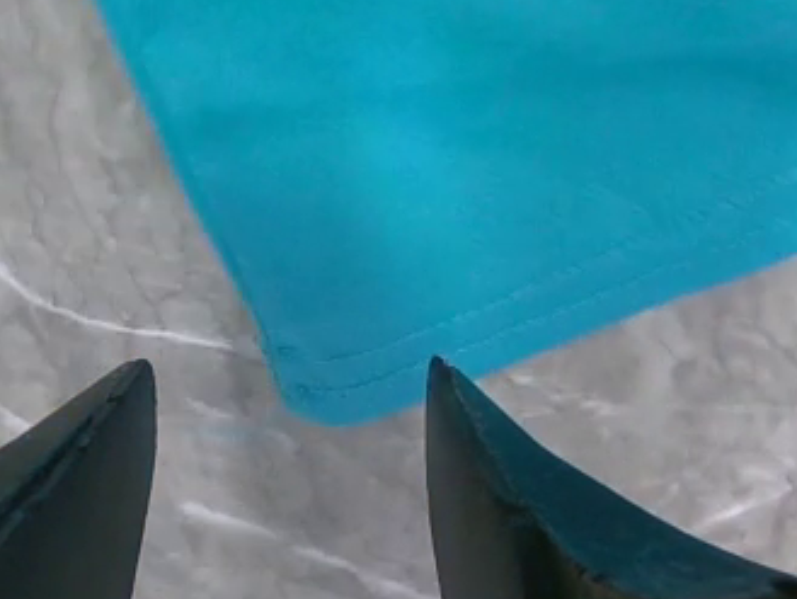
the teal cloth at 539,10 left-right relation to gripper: right
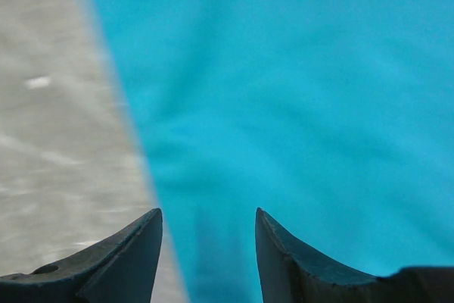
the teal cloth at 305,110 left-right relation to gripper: right
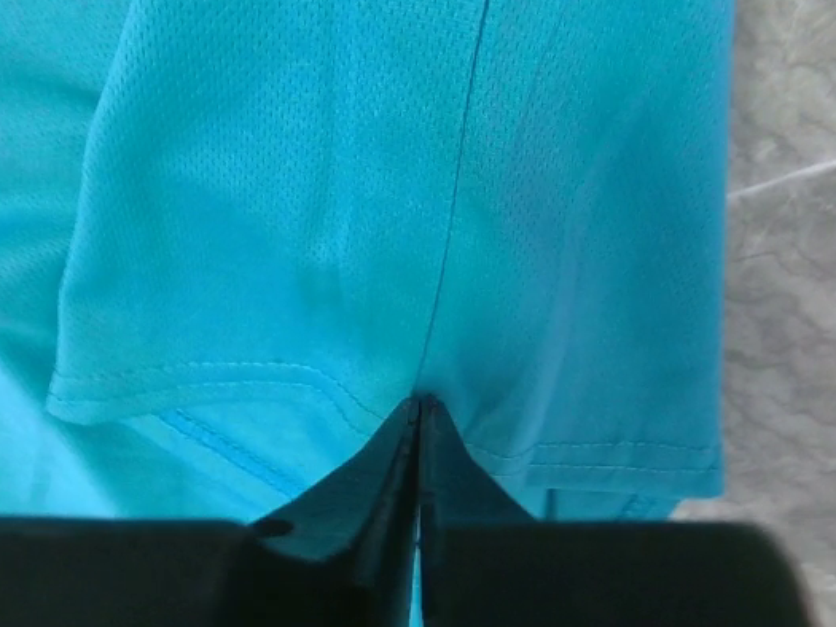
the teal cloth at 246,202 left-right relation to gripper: left
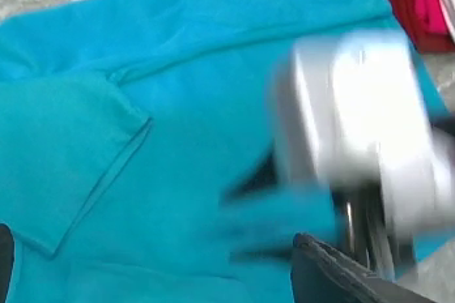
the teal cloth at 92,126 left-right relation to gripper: left
